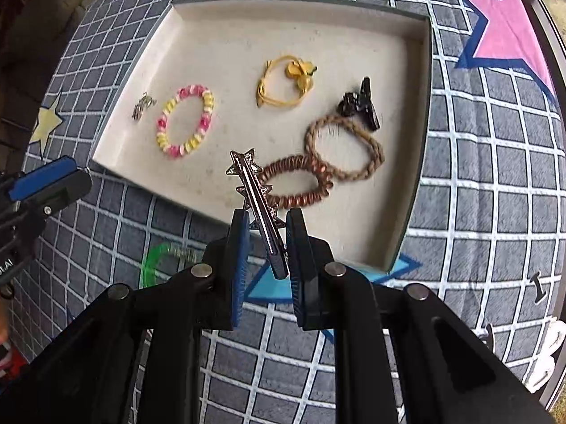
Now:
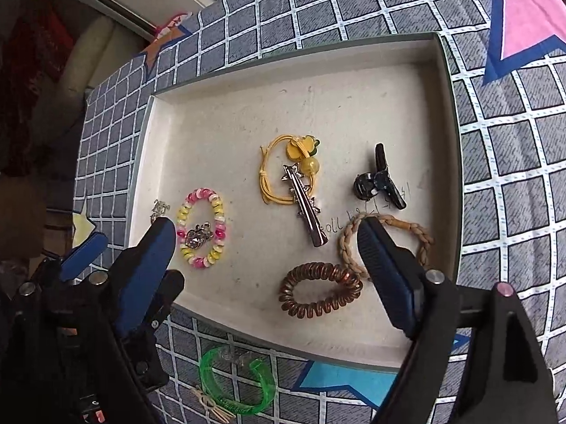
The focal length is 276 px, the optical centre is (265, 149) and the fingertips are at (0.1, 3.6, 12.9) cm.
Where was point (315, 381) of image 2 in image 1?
[266, 290]
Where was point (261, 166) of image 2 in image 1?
[262, 75]
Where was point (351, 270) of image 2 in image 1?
[324, 165]
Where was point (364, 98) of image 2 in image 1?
[359, 49]
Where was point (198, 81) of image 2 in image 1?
[220, 0]
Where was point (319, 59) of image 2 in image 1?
[331, 11]
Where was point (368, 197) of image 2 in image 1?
[350, 113]
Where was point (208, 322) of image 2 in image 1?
[173, 204]
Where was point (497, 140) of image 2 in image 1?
[457, 106]
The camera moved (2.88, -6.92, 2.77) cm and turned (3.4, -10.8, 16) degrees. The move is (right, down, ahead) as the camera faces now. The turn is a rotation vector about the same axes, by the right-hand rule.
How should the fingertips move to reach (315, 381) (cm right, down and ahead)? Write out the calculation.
In image 1: (266, 290)
Lens distortion: too large to triangulate
Depth ≈ 15.3 cm
Right of the camera ≈ 3.9 cm
Down from the camera ≈ 17.9 cm
From the fingertips = (right, down, depth) - fingertips = (3.9, 17.9, 15.3) - (0.1, 3.6, 12.9) = (3.8, 14.3, 2.4) cm
Between the fingers? no
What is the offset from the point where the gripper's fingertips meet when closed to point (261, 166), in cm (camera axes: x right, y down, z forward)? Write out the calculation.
In image 1: (262, 75)
Lens distortion: small
Corrected for the turn = (262, 75) rotated by (-3.4, 10.8, -16) degrees = (295, 88)
Shift in y = 88 - 166 = -78 px
Pixels from centre = 88 - 149 = -61 px
Depth = (focal length × move down - pixels from centre × move ahead) / shift = (276 × (-6.92) - (-61) × 2.77) / (-78) = (-1909.92 - (-168.97)) / (-78) = -1740.95 / (-78) = 22.3 cm
Right of the camera = (x - centre x) × depth / focal length = (261 - 265) × 22.3 / 276 = -0.3 cm
Down from the camera = (y - centre y) × depth / focal length = (166 - 149) × 22.3 / 276 = 1.4 cm
From the fingertips = (right, down, depth) - fingertips = (-0.3, 1.4, 22.3) - (0.1, 3.6, 12.9) = (-0.4, -2.2, 9.4) cm
Between the fingers? no
